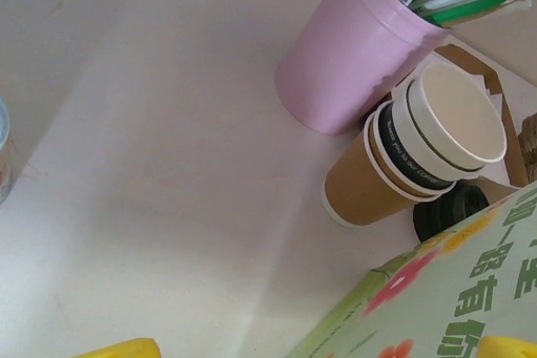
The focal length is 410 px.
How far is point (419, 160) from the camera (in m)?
0.29
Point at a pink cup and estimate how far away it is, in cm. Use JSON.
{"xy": [360, 42], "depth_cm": 34.2}
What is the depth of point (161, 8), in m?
0.39
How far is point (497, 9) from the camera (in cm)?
30.4
